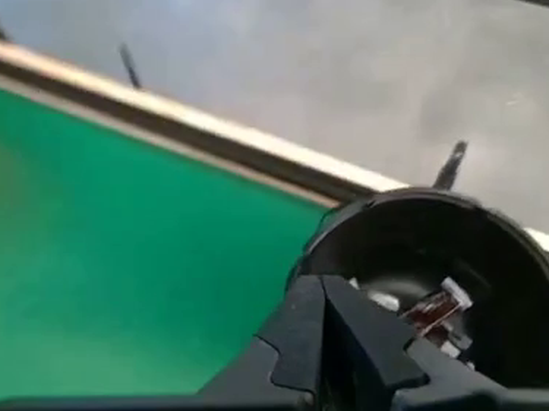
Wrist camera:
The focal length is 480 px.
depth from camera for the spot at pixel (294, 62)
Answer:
1617 mm.
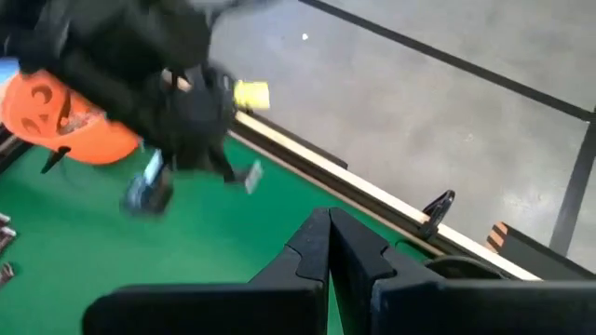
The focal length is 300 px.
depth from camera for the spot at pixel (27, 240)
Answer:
506 mm.
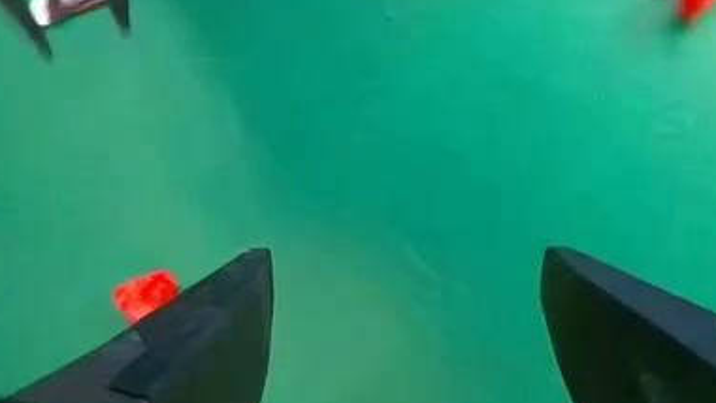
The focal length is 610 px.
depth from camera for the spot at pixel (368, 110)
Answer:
403 mm.
